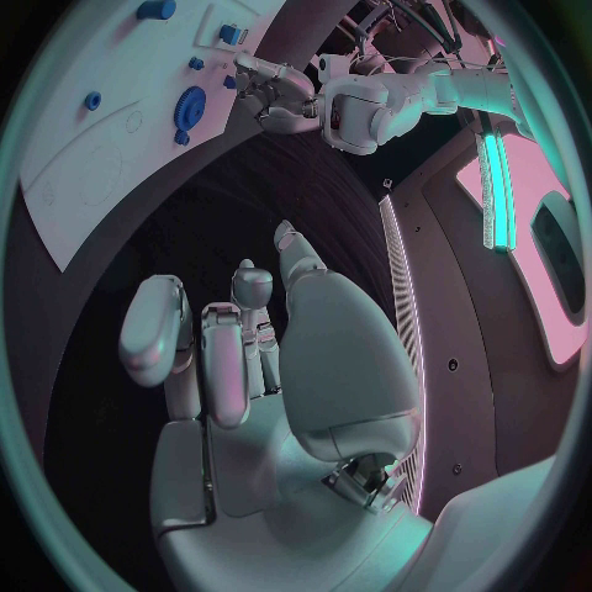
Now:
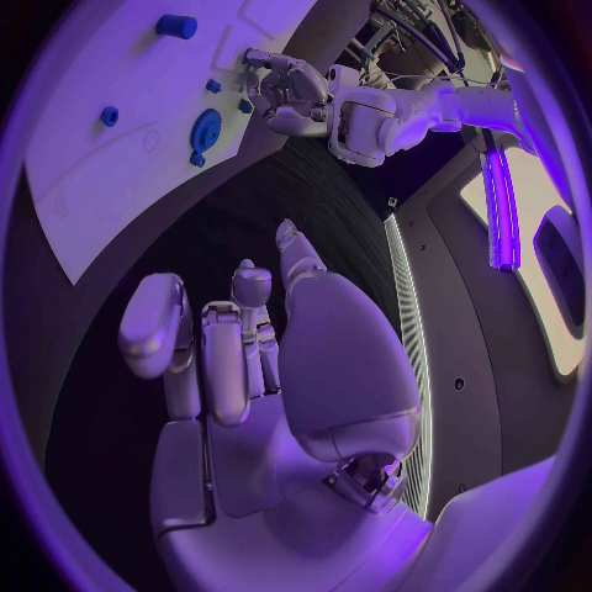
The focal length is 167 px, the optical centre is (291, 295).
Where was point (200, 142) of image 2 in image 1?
[184, 120]
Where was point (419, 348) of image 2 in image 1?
[414, 329]
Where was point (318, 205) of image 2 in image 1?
[311, 185]
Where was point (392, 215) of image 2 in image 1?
[387, 196]
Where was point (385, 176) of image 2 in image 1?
[379, 158]
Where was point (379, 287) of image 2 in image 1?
[373, 269]
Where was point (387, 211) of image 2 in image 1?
[382, 192]
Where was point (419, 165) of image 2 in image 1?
[415, 147]
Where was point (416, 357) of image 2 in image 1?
[410, 337]
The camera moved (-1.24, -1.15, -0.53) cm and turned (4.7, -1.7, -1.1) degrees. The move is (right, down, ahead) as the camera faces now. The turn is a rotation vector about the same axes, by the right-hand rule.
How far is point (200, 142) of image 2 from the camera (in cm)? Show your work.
Match in image 1: (184, 120)
Lens distortion: too large to triangulate
Estimated depth ≈ 19.3 cm
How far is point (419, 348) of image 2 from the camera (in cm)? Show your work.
Match in image 1: (414, 329)
Lens distortion: too large to triangulate
Estimated depth ≈ 124.6 cm
